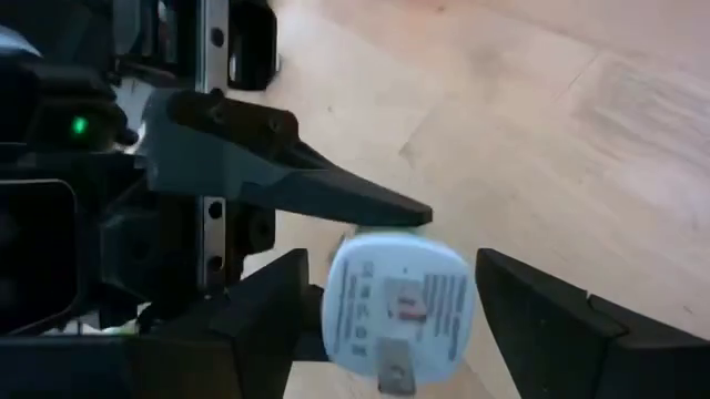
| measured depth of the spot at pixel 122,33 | 110 mm |
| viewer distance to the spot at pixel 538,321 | 75 mm |
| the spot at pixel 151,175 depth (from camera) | 104 mm |
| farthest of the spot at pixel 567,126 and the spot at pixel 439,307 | The spot at pixel 567,126 |
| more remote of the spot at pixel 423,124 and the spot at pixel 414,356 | The spot at pixel 423,124 |
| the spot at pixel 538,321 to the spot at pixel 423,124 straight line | 155 mm |
